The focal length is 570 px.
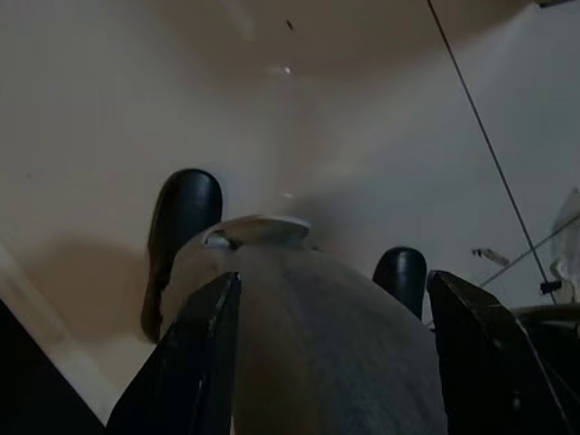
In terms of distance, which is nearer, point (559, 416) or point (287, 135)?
point (559, 416)

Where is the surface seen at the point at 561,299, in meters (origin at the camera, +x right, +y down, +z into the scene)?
(0.399, 0.120, 0.816)

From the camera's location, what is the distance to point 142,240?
2.106ft

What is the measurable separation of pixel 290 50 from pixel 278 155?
0.389 ft

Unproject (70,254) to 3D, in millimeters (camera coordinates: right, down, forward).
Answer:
(-239, 40, 622)

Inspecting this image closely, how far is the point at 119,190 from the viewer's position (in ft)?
2.054

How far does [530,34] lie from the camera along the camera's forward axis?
733mm

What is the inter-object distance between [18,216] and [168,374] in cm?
58.9

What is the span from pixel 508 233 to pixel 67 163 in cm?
56.7

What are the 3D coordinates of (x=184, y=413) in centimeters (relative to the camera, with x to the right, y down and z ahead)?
(-1.4, 2.6, 7.4)

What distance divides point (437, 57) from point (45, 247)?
50.8 centimetres

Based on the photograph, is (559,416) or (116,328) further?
(116,328)

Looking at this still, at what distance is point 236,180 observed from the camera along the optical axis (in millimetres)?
657

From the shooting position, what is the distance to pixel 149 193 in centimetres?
63.5

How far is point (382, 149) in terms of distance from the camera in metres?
0.699

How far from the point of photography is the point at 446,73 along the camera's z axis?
707 millimetres

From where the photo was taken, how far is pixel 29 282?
0.615 m

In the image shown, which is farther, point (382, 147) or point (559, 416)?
point (382, 147)

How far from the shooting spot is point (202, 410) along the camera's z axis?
2.97 inches

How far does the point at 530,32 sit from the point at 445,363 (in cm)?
74.2

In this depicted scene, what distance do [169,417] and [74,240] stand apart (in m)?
0.590
